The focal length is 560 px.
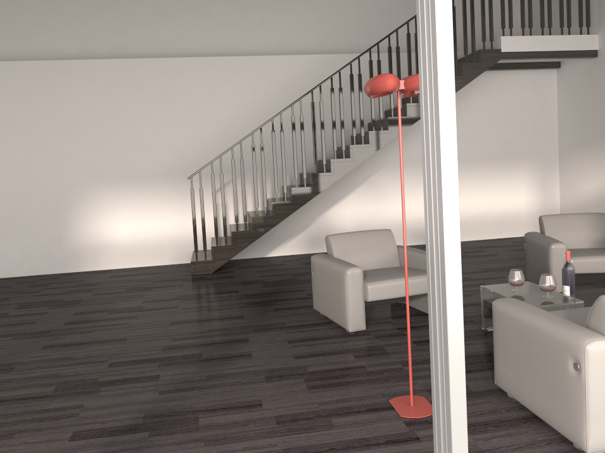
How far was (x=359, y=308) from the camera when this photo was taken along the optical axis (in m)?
4.43

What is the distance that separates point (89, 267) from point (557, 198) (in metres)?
7.40

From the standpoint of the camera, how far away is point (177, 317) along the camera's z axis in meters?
5.29

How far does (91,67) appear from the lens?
25.7 ft

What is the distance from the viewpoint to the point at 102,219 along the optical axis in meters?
8.09

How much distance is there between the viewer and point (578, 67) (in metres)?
8.41

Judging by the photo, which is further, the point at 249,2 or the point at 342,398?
the point at 249,2

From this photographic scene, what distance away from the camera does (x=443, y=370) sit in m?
1.86

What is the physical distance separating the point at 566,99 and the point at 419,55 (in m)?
8.03

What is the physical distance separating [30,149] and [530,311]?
282 inches

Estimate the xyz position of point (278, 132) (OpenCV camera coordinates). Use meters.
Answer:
(-0.36, -1.41, 8.35)

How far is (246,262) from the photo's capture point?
8138mm

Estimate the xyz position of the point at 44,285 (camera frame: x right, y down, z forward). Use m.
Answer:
(-3.31, 0.75, 7.25)

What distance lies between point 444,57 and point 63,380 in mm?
3326

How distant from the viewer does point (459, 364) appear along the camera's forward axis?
1.82 metres

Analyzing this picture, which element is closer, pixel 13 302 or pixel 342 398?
pixel 342 398

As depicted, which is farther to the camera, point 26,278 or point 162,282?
point 26,278

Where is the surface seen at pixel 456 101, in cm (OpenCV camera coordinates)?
(242, -197, 874)

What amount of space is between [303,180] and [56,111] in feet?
11.8

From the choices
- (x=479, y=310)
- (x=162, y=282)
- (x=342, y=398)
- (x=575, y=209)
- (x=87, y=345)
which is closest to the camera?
(x=342, y=398)

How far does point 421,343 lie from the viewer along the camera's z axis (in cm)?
415

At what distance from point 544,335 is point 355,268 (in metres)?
1.87

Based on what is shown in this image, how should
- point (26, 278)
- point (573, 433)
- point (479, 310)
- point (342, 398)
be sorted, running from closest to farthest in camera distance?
point (573, 433) < point (342, 398) < point (479, 310) < point (26, 278)
